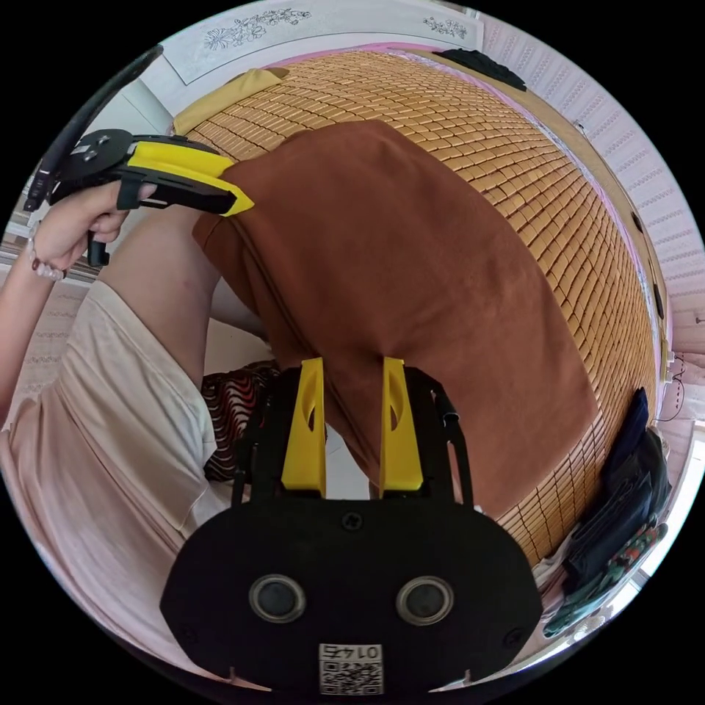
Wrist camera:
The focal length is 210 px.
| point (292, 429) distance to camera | 7.6 cm |
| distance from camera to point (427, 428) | 7.6 cm |
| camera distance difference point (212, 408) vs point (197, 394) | 3.6 cm |
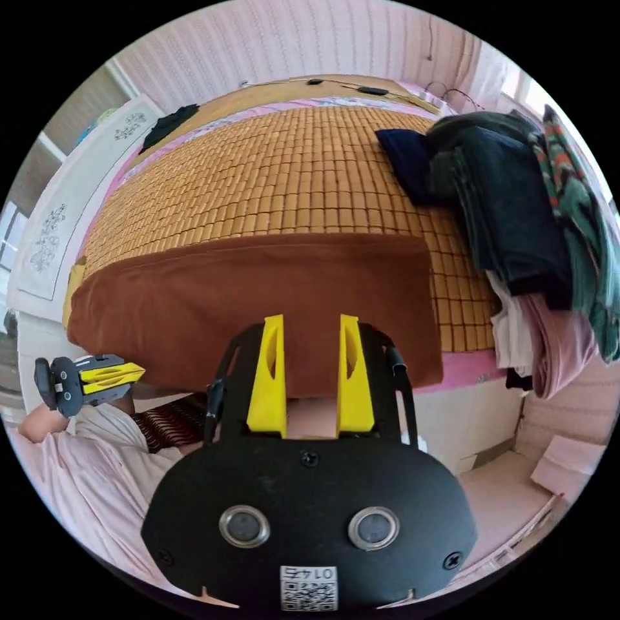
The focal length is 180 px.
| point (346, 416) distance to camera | 6.2 cm |
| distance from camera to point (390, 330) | 23.6 cm |
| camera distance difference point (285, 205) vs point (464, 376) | 7.0 cm |
